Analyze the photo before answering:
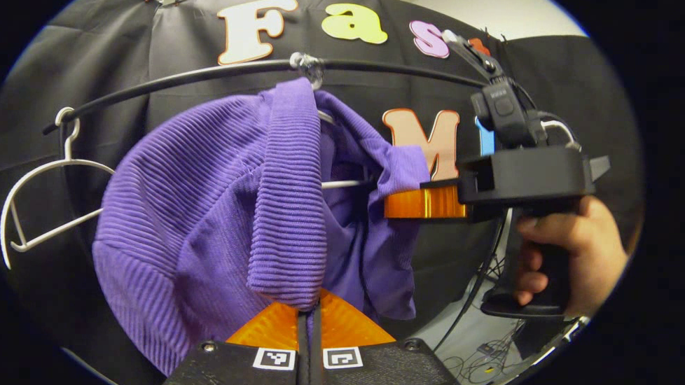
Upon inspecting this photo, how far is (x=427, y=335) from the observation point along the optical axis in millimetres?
986

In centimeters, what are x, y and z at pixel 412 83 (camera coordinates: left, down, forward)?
(-23.4, -38.6, 61.1)

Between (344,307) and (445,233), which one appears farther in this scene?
(445,233)

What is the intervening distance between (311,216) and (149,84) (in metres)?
0.26

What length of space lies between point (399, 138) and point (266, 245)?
1.924 feet

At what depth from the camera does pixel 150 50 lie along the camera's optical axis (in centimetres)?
34.8

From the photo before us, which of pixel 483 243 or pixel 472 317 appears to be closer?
pixel 483 243

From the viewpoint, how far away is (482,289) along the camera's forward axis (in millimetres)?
1266

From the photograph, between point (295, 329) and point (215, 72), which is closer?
point (295, 329)

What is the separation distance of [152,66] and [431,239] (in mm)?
1105

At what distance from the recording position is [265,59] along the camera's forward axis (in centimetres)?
49.8

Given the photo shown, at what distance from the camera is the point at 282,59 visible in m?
0.51

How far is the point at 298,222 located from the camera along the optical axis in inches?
4.37

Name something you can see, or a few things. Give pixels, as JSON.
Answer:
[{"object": "purple garment", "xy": [213, 211]}]

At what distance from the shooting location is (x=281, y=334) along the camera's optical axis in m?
0.08

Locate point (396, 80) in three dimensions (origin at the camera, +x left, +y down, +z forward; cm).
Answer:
(-18.0, -38.7, 59.6)

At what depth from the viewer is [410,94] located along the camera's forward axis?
0.61 metres

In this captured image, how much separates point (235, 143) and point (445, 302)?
1.13m
